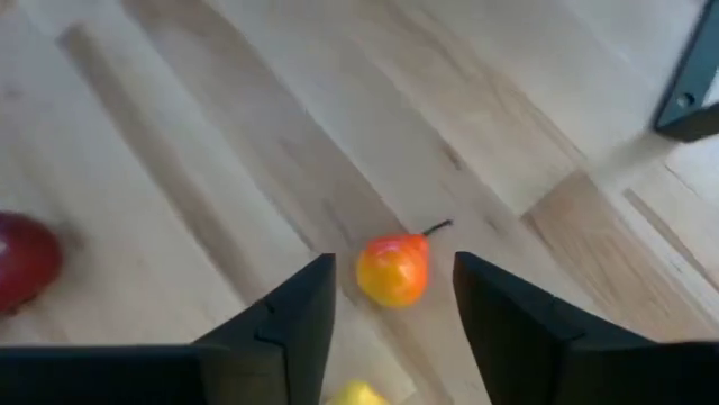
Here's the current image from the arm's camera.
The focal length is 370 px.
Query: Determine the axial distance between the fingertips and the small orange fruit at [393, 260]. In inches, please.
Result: 1.5 inches
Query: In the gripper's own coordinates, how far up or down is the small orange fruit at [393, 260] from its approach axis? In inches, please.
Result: 0.8 inches down
